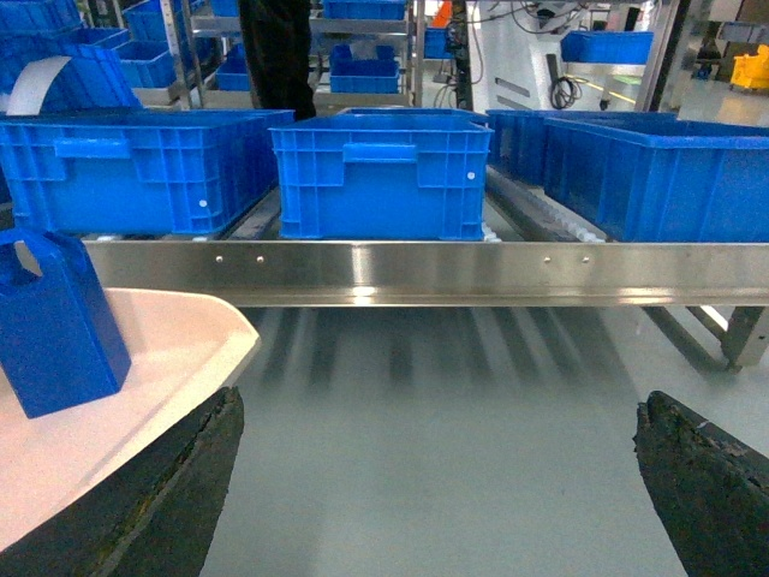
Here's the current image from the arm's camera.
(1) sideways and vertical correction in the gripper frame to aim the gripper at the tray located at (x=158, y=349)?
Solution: Left by 15 cm; down by 10 cm
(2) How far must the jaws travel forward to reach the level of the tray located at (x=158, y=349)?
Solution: 15 cm
